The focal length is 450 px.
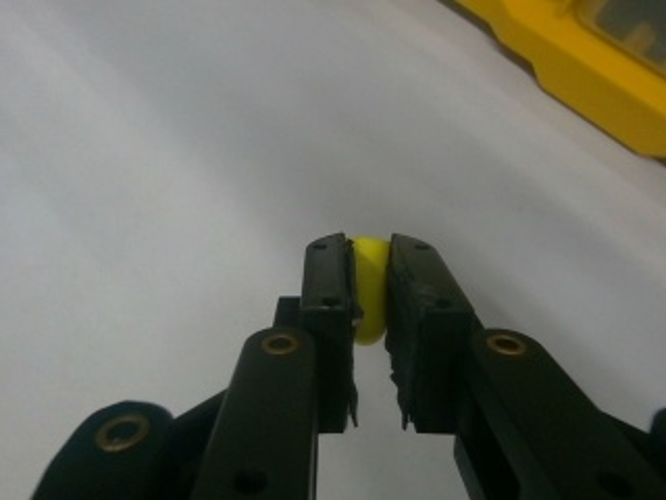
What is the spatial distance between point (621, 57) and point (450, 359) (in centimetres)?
15.4

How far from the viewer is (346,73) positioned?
198 millimetres

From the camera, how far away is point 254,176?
0.603ft

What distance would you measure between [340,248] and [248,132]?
10.9cm

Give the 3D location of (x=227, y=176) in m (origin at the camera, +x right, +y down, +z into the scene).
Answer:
(-0.043, -0.030, 0.184)

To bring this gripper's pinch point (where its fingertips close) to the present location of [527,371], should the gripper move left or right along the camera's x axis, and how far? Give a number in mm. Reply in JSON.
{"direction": "right", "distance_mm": 22}

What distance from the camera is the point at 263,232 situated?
17.6 cm

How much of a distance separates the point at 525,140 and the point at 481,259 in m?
0.055

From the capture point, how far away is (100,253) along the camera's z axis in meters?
0.174

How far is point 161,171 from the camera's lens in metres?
0.185

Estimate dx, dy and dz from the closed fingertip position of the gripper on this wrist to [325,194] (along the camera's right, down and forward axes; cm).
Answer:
(-0.9, -2.8, 6.8)

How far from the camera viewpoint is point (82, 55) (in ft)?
0.666

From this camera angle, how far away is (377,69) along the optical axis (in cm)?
19.8

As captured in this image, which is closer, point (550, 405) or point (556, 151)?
point (550, 405)

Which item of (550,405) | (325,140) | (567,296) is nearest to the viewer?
(550,405)

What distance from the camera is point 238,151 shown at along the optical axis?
0.187m

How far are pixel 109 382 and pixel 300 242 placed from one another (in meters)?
0.086

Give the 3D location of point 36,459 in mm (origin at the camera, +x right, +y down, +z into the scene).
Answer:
(-102, 72, 152)

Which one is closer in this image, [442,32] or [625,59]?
[625,59]

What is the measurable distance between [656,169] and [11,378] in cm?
25.9

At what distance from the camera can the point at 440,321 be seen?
7.5 cm

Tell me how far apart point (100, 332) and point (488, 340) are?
0.145m

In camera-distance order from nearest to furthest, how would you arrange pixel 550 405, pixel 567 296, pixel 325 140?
pixel 550 405, pixel 567 296, pixel 325 140

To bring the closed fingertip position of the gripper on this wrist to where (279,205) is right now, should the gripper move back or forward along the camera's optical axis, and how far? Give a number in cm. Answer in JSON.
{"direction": "forward", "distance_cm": 6.7}

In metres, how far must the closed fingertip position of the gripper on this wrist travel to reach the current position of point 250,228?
0.076

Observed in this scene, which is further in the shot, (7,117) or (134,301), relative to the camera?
(7,117)

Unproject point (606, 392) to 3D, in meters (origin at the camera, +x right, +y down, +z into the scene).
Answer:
(0.094, 0.049, 0.158)
